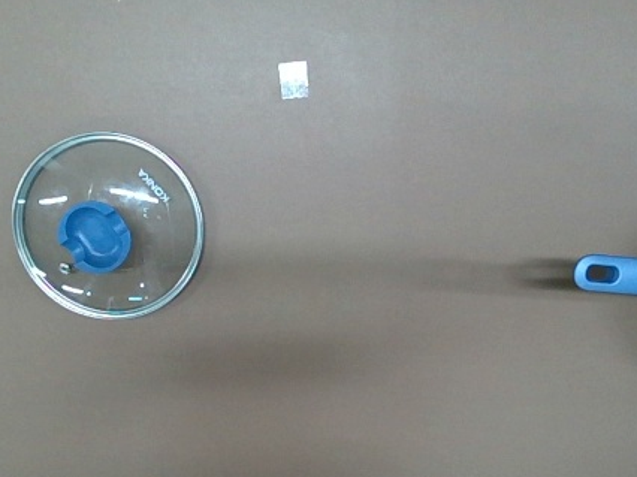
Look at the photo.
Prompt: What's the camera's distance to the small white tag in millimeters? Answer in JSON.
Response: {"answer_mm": 529}

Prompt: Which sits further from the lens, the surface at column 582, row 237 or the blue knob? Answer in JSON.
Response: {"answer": "surface at column 582, row 237"}

